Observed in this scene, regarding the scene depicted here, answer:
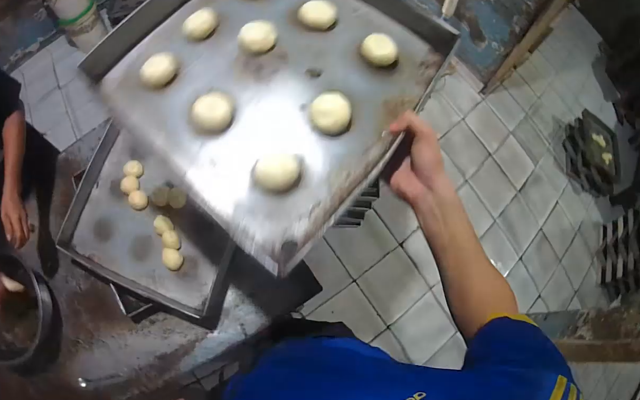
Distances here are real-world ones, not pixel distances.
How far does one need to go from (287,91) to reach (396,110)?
0.163 meters

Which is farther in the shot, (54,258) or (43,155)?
(43,155)

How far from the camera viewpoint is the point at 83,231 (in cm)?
72.5

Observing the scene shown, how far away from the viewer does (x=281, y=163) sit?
0.403 m

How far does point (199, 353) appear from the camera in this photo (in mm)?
726

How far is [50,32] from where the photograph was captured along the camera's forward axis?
153.4cm

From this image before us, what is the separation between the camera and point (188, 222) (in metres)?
0.754

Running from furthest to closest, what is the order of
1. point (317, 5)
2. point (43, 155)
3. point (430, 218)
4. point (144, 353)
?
point (43, 155), point (144, 353), point (317, 5), point (430, 218)

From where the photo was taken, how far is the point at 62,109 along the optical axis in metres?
1.623

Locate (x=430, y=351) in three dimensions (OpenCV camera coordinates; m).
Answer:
(0.625, 0.806, 1.568)

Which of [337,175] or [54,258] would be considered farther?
[54,258]

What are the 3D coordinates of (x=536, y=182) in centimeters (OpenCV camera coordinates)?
(153.6, -8.1, 194.1)

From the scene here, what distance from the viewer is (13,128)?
0.539 meters

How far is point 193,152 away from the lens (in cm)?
43.0

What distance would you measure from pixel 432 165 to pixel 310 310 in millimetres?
1234

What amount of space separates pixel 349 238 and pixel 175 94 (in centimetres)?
125.0

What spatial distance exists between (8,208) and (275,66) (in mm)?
691

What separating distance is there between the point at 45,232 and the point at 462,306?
1.058m

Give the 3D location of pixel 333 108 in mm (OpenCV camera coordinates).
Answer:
(20, -118, 417)

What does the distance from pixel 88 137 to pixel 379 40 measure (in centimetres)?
93.6

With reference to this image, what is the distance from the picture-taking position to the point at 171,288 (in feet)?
2.328

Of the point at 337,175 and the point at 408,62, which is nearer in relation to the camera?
the point at 337,175

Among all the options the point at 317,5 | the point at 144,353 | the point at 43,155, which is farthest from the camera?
the point at 43,155
